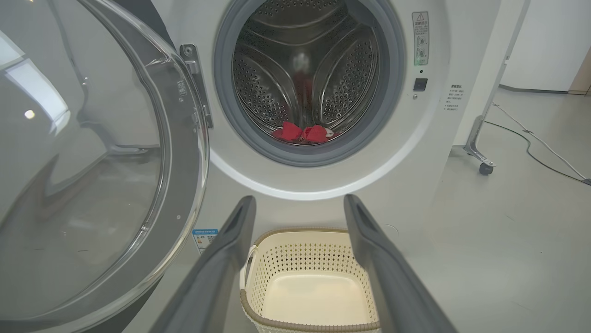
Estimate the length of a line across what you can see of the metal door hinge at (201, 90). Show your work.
Physical size ≈ 13.1 cm
Endpoints: (186, 44), (213, 126)
Apparent size = sqrt((213 - 186)^2 + (126 - 44)^2) = 86 px
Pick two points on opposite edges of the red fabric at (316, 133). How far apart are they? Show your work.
Physical size ≈ 5.1 cm
Endpoints: (302, 133), (326, 133)
Apparent size = 326 - 302 = 24 px
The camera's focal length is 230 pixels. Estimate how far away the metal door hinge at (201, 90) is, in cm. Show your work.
Depth = focal length * physical size / apparent size = 230 * 13.1 / 86 = 35.0 cm
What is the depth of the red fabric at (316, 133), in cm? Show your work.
Depth = focal length * physical size / apparent size = 230 * 5.1 / 24 = 48.9 cm
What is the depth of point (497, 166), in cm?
101.8
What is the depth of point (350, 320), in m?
0.445
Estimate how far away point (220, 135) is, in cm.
41.5
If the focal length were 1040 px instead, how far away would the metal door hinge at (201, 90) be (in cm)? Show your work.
Depth = focal length * physical size / apparent size = 1040 * 13.1 / 86 = 158.4 cm
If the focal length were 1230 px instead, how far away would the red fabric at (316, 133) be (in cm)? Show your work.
Depth = focal length * physical size / apparent size = 1230 * 5.1 / 24 = 261.4 cm
